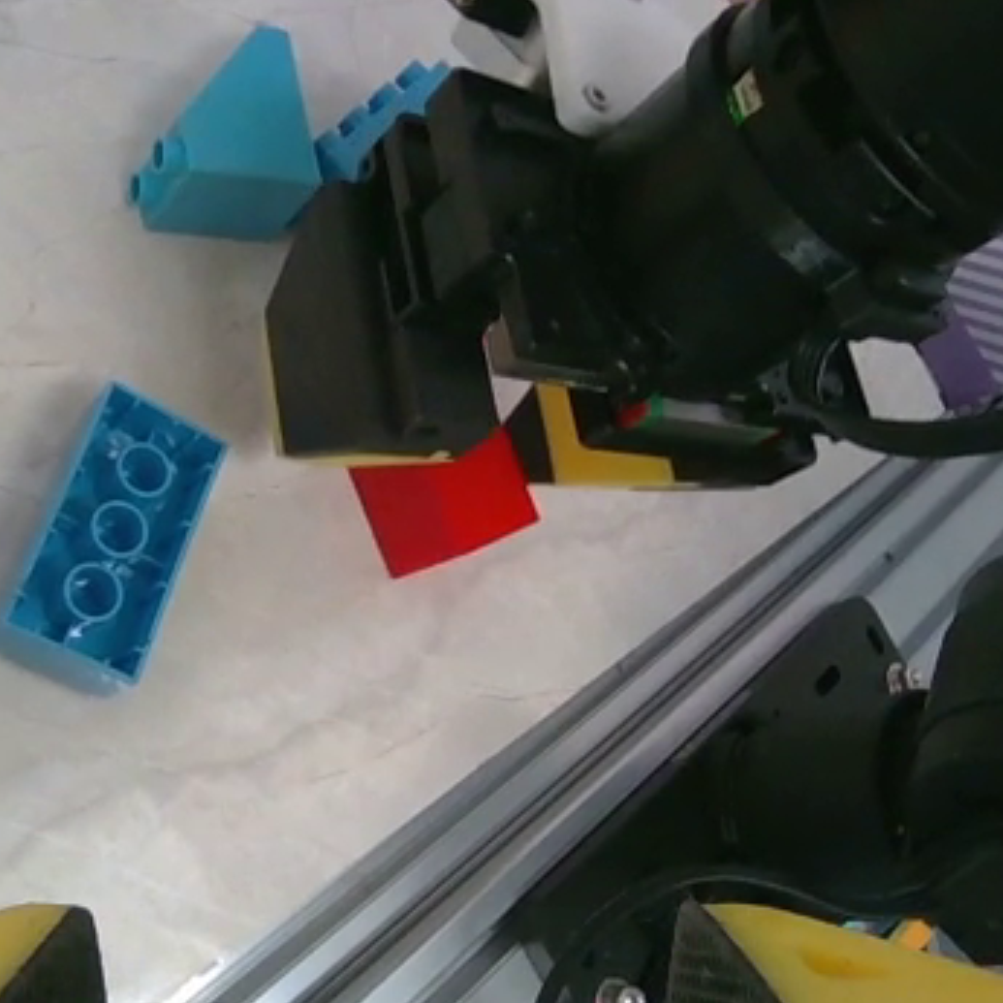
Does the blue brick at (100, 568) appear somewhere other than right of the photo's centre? yes
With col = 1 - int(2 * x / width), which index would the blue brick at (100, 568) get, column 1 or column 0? column 1
